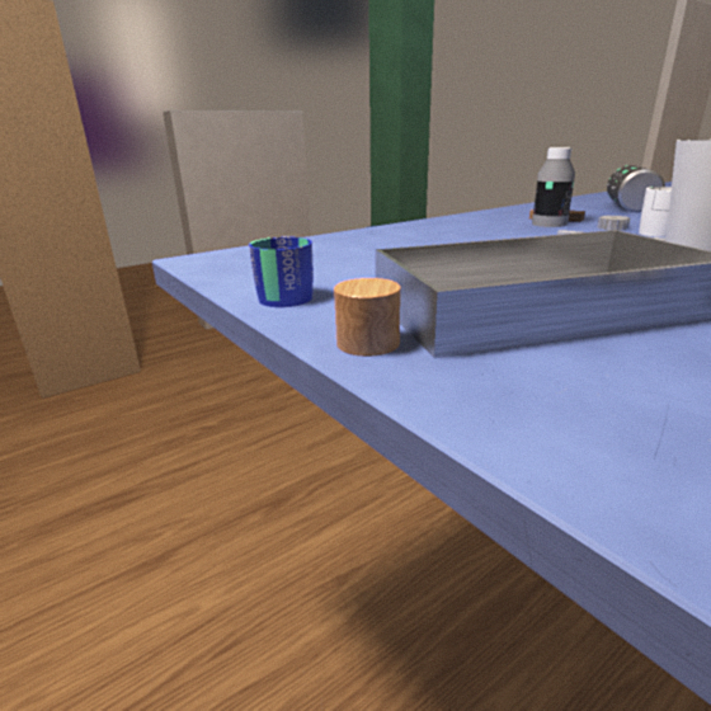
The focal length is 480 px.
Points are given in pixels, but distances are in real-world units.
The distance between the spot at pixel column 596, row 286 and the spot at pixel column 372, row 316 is 14.2 centimeters.
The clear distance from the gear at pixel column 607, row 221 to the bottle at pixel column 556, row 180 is 4.0 centimeters.
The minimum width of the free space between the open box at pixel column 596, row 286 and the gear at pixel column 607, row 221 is 24.7 centimeters.
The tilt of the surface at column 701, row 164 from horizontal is 83 deg.
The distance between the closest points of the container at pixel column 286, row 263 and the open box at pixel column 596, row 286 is 5.1 centimeters.
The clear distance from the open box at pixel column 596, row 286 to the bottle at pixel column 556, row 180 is 25.9 centimeters.
